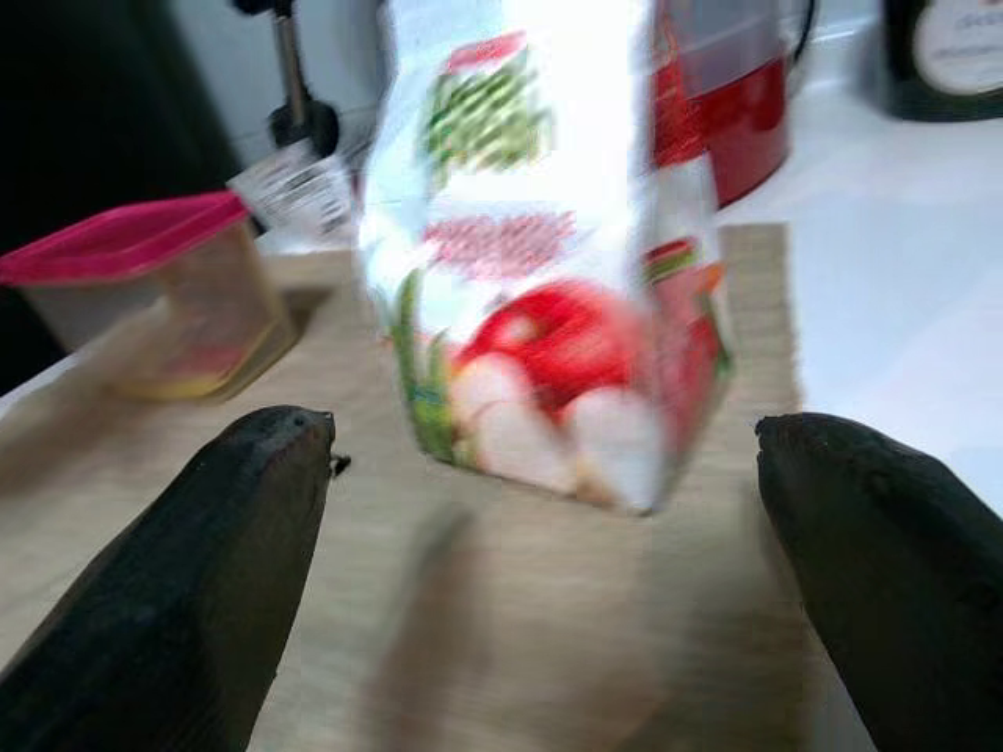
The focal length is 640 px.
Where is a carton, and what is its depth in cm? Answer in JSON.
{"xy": [547, 267], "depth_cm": 13.6}
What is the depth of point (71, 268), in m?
0.23
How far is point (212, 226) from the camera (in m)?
0.24
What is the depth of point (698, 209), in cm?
15.0
